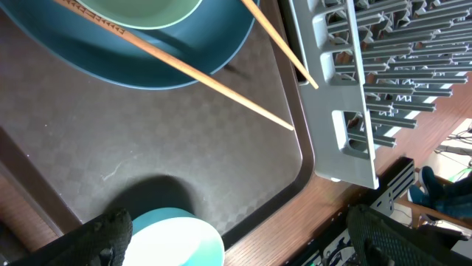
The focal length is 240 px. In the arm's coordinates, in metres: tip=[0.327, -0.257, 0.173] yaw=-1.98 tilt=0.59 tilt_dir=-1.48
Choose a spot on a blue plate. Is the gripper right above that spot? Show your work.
Blue plate: at (203, 40)
Spot straight below the gripper: (148, 137)
Error right in the picture ≈ 0.054 m
Error up in the picture ≈ 0.097 m
Picture right, in the arm's axes = (cos(yaw), sin(yaw)) = (cos(-1.98), sin(-1.98)) = (-0.398, -0.917)
Picture up, in the arm's axes = (-sin(yaw), cos(yaw)) = (0.917, -0.398)
Move = error right × picture right + error up × picture up = 0.054 × (-0.398, -0.917) + 0.097 × (0.917, -0.398) = (0.067, -0.088) m
New position = tip + move = (0.327, -0.257) + (0.067, -0.088) = (0.394, -0.345) m
Length of the move = √(0.067² + (-0.088)²) = 0.111 m
Lined up (within 0.02 m)? 0.111 ≥ 0.02, so no
